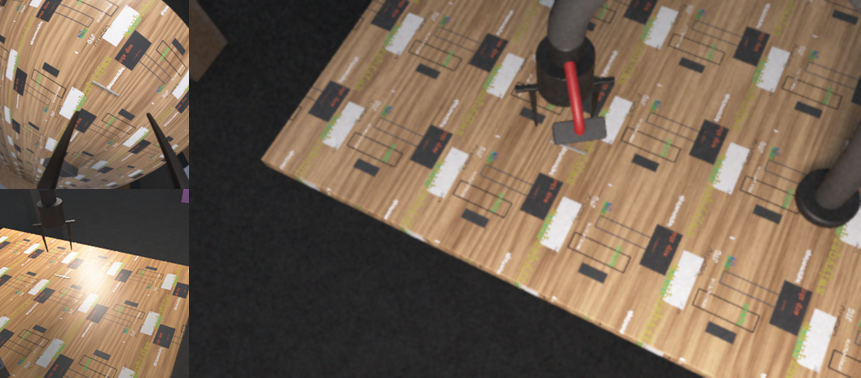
> Order point 97,112 and the tray @ 65,167 by distance to the camera: which is closest?
Point 97,112
> Do you think point 157,16 or point 129,141 is closer to the camera?
Point 157,16
> How far from the camera would you say point 72,171 is, in inches? Round it.
Roughly 13 inches
> I wonder if point 188,107 is further away from the camera than point 129,36.
Yes
> Estimate how far from the lens point 95,99 is. Use inches. Round it.
Roughly 9 inches
